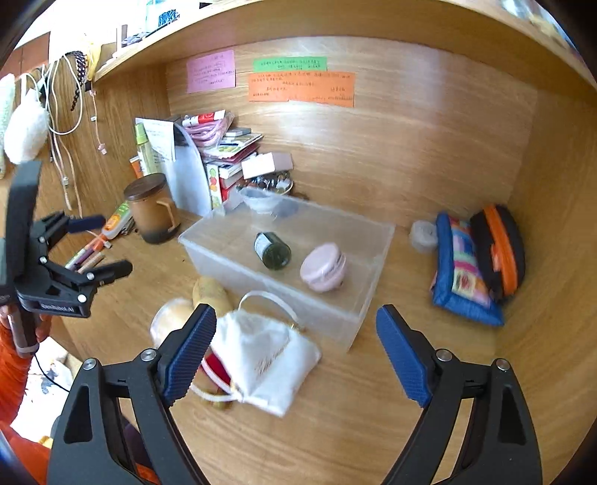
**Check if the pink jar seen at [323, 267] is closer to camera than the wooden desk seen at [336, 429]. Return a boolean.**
False

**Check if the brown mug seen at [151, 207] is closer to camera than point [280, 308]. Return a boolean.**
False

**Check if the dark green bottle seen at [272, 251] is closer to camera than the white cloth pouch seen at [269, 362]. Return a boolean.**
False

